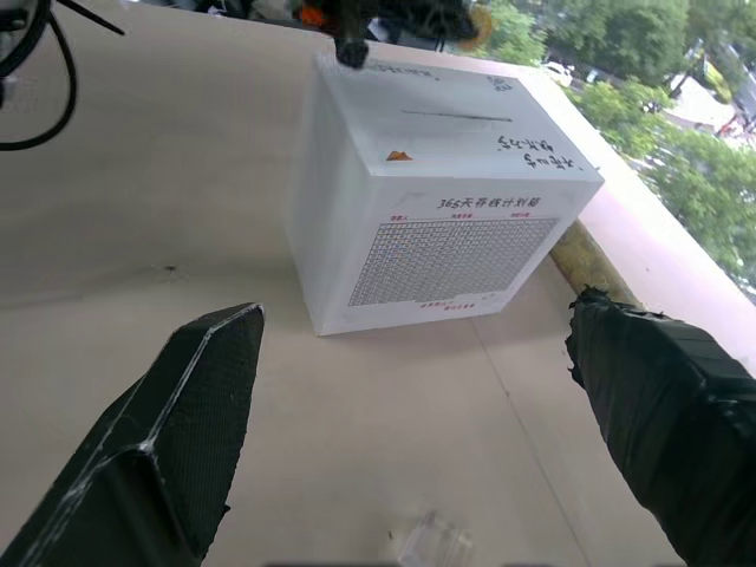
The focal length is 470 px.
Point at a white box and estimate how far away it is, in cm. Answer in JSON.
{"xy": [434, 236], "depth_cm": 29.3}
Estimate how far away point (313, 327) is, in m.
0.319
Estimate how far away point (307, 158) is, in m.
0.321
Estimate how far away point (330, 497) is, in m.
0.251
